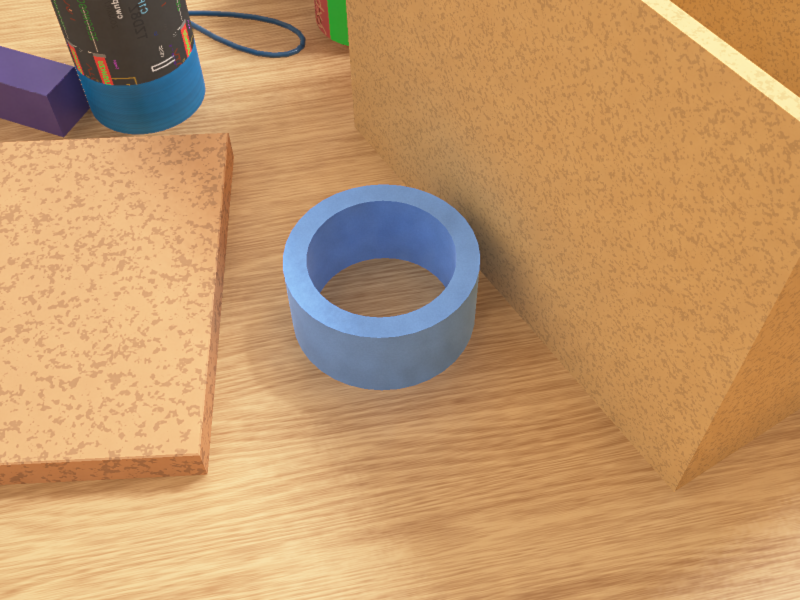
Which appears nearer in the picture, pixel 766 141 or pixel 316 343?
pixel 766 141

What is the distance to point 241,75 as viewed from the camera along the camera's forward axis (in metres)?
0.621

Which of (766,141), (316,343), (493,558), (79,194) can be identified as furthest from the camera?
(79,194)

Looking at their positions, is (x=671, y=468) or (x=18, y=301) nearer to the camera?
(x=671, y=468)

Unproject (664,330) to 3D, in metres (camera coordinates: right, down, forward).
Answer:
(0.110, 0.013, 0.382)

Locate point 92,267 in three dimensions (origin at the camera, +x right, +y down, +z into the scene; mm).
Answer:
(-166, -18, 495)

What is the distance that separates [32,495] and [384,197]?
0.229 meters

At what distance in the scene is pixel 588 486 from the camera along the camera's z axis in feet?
1.440

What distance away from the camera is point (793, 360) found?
38.6 cm

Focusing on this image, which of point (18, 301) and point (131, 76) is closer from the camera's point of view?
point (18, 301)

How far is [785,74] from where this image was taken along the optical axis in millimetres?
516

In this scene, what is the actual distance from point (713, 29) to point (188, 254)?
336 millimetres

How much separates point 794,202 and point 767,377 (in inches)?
4.64

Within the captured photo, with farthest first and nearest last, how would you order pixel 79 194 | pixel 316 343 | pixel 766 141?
pixel 79 194, pixel 316 343, pixel 766 141

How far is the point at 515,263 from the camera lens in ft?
1.559

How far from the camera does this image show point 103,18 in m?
0.517

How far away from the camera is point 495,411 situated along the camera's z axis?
1.522ft

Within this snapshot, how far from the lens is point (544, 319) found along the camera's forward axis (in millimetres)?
475

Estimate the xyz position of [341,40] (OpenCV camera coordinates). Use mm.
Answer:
(-40, -178, 628)

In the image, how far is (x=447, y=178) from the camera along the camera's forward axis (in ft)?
1.645

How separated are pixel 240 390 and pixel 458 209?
0.154 meters

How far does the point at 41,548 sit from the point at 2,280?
0.149m

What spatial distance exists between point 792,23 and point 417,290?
0.818 feet
